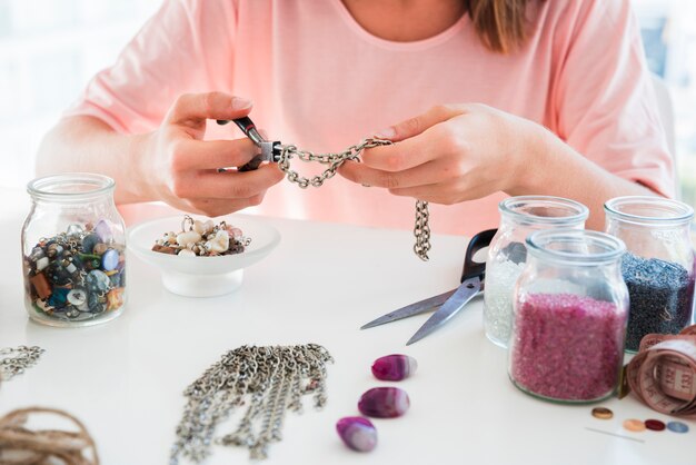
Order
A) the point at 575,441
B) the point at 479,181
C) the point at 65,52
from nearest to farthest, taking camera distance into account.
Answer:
the point at 575,441
the point at 479,181
the point at 65,52

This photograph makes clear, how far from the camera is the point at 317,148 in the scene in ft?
4.59

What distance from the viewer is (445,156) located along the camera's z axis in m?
0.90

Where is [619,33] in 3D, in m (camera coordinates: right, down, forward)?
(0.45, -0.33, 1.32)

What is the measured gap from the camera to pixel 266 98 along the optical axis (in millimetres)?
1481

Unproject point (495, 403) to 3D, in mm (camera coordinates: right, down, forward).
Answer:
(133, 154, 720)

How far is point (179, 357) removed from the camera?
0.80 meters

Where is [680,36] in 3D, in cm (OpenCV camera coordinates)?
(118, -69, 283)

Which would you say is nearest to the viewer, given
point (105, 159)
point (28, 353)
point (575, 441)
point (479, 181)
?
point (575, 441)

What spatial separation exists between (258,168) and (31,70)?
234 centimetres

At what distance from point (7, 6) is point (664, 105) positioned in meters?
2.42

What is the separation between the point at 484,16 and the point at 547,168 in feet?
1.24

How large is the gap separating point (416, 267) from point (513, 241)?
0.24 meters

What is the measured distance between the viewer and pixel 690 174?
297 centimetres

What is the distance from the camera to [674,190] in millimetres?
1290

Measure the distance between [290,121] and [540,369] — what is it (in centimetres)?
82

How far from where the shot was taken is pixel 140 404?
0.71 meters

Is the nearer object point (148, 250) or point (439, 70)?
point (148, 250)

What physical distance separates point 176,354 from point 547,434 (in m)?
0.37

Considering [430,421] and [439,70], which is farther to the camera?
[439,70]

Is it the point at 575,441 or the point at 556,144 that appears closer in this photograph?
the point at 575,441

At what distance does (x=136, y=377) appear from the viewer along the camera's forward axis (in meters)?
0.75

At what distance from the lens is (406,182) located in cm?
92
